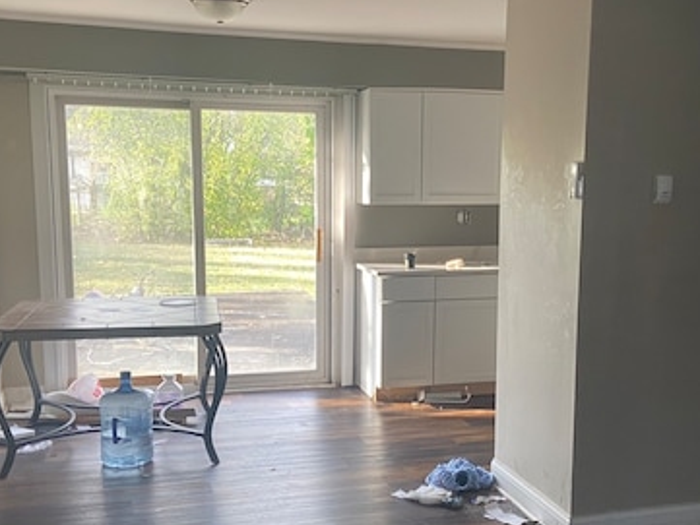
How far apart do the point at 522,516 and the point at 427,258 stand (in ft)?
8.91

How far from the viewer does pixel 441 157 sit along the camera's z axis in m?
5.82

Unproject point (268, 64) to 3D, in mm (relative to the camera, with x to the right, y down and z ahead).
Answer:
(-484, -1189, 5526)

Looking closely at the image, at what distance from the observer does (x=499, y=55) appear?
5.87 metres

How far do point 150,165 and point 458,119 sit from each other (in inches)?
77.5

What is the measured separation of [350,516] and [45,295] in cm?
270

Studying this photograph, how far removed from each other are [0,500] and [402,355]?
2544mm

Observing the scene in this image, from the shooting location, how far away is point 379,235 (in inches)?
238

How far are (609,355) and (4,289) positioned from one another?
12.2 feet

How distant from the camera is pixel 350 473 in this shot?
13.9ft

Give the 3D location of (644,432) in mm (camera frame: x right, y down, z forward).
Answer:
(1146, 663, 3359)

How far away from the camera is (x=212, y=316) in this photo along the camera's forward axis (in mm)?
4393

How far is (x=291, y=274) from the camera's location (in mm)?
6019

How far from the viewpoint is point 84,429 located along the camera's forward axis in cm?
472

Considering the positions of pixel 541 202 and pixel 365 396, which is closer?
pixel 541 202

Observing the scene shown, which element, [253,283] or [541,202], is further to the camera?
[253,283]

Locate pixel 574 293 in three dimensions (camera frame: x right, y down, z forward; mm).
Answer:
(840, 116, 3272)

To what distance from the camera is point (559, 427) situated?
11.2 feet

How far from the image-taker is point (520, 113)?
3713mm

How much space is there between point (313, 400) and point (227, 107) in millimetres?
1923

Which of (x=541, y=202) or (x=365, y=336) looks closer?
(x=541, y=202)
